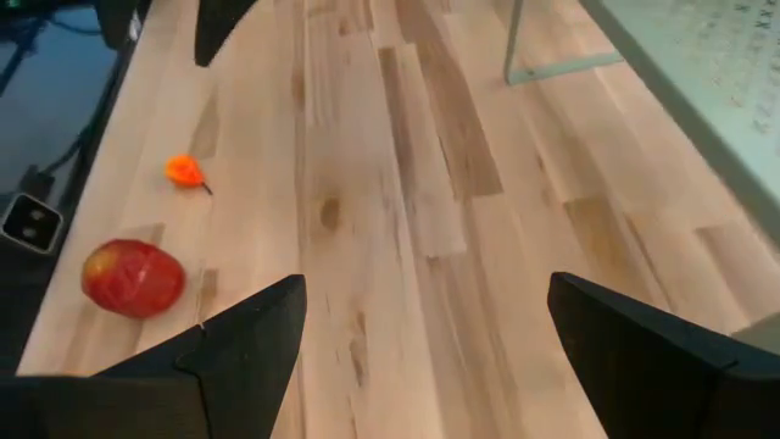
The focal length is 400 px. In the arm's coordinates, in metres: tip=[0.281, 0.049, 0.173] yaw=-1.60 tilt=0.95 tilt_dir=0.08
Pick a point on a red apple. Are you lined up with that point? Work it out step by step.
Red apple: pixel (131, 274)
Where the gripper would land if it went straight down: (455, 401)
Offset right in the image ≈ -0.221 m
Offset up in the image ≈ 0.075 m
Image right, in the arm's axes = (cos(yaw), sin(yaw)) = (cos(-1.60), sin(-1.60)) = (-0.029, -1.000)
Image up, in the arm's axes = (-sin(yaw), cos(yaw)) = (1.000, -0.029)
Move = offset right × image right + offset up × image up = -0.221 × (-0.029, -1.000) + 0.075 × (1.000, -0.029) = (0.081, 0.219) m
Goal = tip + move = (0.281, 0.049) + (0.081, 0.219) = (0.362, 0.268) m
Distance to move = √(0.081² + 0.219²) = 0.233 m
Lined up (within 0.02 m)? 0.233 ≥ 0.02, so no
